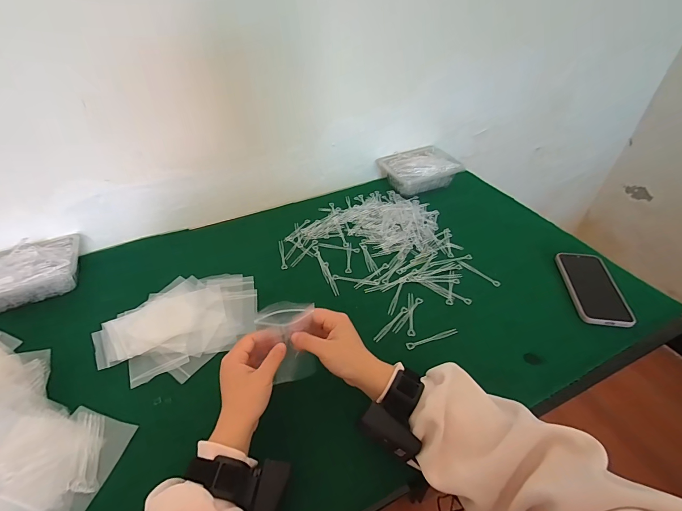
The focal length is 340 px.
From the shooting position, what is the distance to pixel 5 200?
0.602 m

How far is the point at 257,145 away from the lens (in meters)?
0.739

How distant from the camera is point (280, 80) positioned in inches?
28.36

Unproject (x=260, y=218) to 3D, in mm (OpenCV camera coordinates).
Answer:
(-177, -80, 755)

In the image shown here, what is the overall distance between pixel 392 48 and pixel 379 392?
2.401 feet

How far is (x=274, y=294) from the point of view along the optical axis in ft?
1.969

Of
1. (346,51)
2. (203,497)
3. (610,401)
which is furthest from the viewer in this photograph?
(610,401)

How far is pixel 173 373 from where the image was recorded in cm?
48.8

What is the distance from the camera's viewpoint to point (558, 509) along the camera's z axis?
0.296 meters

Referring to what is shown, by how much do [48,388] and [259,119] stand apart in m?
0.582

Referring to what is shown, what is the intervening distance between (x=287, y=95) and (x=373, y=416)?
2.144 ft

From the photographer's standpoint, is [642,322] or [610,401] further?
[610,401]

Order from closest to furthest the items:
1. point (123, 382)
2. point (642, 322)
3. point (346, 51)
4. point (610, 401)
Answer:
point (123, 382) → point (642, 322) → point (346, 51) → point (610, 401)

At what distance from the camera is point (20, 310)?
57.5cm

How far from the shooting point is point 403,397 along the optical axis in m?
0.395

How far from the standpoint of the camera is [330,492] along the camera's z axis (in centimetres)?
43.7

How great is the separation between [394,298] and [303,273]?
0.176m

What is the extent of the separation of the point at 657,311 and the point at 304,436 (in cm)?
57.6

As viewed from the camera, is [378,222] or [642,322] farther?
[378,222]

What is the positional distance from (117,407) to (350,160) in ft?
2.204

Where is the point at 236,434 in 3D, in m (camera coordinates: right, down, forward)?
(-0.111, 0.192, 0.364)

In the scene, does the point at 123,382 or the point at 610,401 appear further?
the point at 610,401

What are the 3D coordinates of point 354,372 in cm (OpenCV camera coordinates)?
(1.6, 14.3, 41.7)
